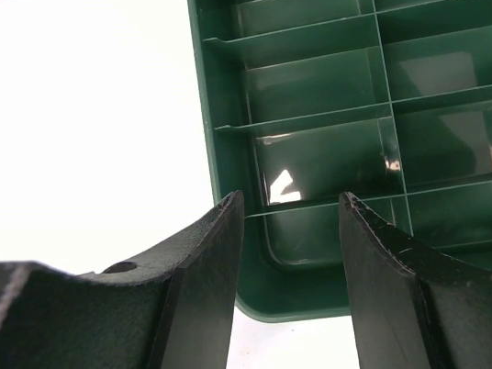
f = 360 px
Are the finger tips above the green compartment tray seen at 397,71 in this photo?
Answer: no
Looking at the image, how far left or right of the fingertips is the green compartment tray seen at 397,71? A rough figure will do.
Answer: right 9 centimeters
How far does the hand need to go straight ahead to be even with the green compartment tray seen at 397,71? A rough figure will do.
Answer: approx. 16 centimeters
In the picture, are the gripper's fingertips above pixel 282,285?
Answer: yes
